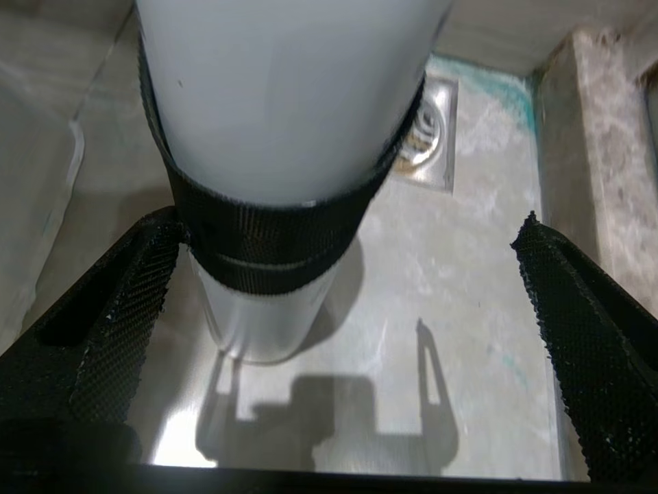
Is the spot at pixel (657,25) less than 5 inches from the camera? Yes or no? No.
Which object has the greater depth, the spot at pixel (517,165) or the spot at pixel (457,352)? The spot at pixel (517,165).
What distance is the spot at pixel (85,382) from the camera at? Around 2.7 inches.
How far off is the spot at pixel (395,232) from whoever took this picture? Around 12.2 inches.
